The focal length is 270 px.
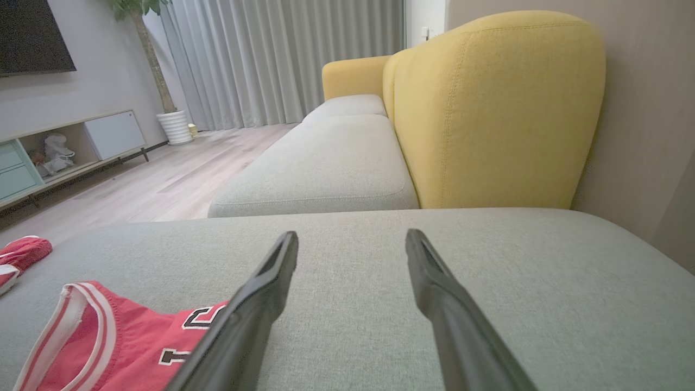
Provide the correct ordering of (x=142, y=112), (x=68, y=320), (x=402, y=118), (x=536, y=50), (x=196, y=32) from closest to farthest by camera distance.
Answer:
(x=68, y=320) → (x=536, y=50) → (x=402, y=118) → (x=142, y=112) → (x=196, y=32)

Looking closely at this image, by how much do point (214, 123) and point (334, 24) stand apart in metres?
2.146

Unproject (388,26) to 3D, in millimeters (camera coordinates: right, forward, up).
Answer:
(489, 3178, 2305)

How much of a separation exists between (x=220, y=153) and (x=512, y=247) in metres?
2.779

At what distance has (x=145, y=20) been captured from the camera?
3.033 m

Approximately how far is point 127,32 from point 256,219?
374.0 cm

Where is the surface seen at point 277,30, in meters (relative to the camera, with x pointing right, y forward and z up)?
(-0.870, 3.266, 2.318)

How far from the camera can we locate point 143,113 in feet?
9.770

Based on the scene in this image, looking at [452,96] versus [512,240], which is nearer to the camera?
[512,240]

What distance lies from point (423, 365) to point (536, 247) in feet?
0.788

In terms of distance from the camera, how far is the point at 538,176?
0.529m

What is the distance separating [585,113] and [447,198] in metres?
0.285

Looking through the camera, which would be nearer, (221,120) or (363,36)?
(363,36)

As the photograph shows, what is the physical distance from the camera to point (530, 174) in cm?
52.7

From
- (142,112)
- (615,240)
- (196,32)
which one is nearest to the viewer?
(615,240)

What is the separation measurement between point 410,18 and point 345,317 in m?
3.282

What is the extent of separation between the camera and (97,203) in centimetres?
175.1

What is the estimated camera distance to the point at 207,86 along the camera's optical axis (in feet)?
11.952

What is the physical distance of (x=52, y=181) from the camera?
5.915 ft

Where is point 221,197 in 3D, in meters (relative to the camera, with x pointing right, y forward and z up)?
(-0.339, 0.713, 0.052)

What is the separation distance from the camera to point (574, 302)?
0.269 meters

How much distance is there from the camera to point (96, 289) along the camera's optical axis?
26.1 cm
